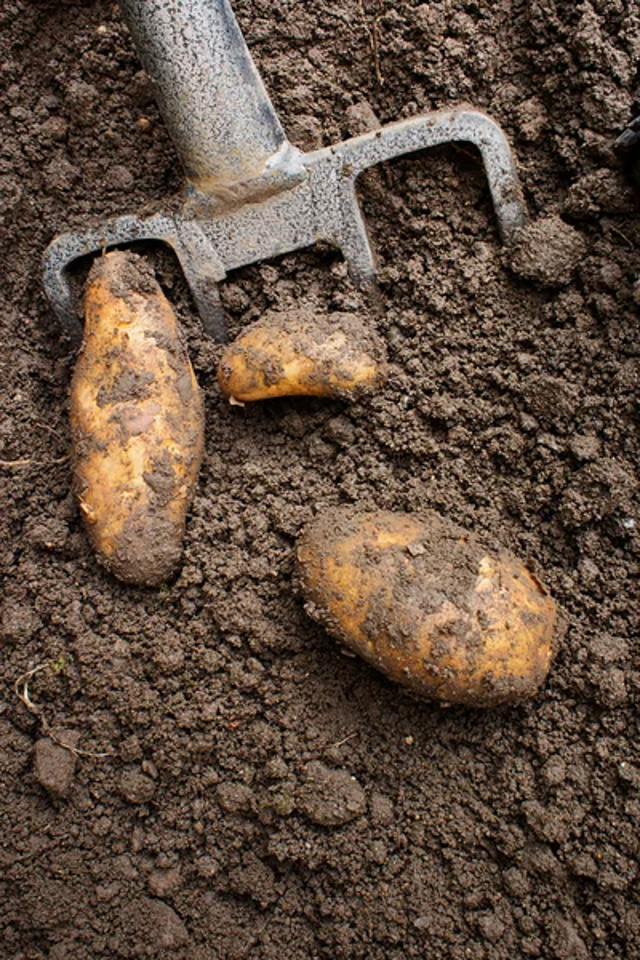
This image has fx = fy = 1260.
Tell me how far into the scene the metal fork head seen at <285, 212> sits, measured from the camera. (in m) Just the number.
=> 0.497
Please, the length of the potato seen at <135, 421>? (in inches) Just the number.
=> 5.0
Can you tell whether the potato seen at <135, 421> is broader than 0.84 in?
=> yes
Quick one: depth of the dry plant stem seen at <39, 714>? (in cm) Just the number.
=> 49.4
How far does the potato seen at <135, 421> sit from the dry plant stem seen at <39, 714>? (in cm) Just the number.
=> 12.2
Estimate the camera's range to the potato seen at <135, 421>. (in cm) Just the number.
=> 47.8
